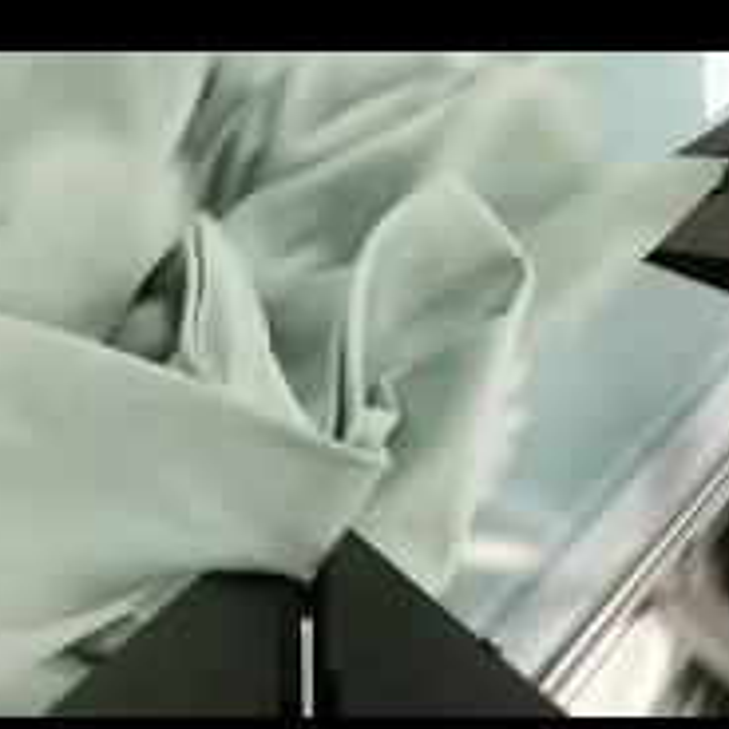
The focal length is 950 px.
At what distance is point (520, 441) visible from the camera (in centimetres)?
49.3

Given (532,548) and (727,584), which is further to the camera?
(727,584)

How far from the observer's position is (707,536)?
607mm

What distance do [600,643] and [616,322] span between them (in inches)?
7.35

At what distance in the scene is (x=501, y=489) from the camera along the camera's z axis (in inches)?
19.26

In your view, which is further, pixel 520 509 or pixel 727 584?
pixel 727 584

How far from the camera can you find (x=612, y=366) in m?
0.535

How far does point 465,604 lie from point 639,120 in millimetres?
264

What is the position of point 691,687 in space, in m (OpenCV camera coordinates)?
(0.219, 0.217, 0.643)

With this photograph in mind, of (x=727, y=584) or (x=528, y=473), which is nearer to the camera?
(x=528, y=473)

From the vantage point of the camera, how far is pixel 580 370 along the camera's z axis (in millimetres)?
515

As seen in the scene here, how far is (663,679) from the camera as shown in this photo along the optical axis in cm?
62.1

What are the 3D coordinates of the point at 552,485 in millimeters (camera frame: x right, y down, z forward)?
(102, 66, 519)

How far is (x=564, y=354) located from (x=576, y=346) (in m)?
0.010

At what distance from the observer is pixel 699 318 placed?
59.0 centimetres

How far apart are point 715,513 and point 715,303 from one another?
133 millimetres

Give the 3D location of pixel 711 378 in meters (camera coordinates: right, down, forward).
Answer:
(0.220, 0.009, 0.615)

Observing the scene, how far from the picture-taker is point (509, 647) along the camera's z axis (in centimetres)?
51.2

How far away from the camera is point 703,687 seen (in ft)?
2.115

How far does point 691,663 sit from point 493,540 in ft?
0.788

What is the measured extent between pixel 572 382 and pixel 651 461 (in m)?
0.105
